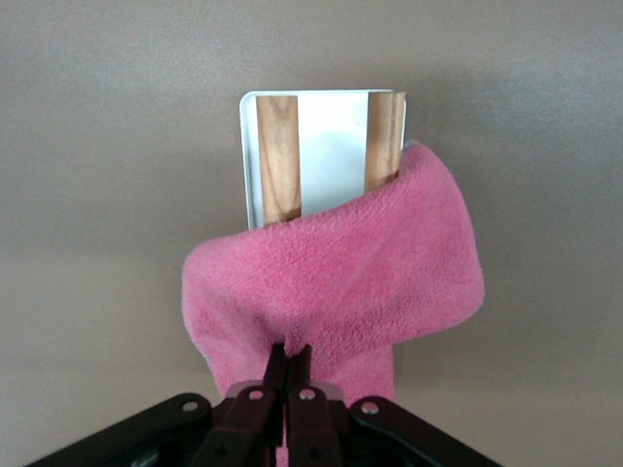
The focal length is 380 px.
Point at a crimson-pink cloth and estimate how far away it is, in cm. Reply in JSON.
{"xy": [373, 272], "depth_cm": 16.4}
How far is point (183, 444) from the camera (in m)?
0.107
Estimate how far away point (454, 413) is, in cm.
34.6
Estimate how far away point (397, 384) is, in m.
0.334
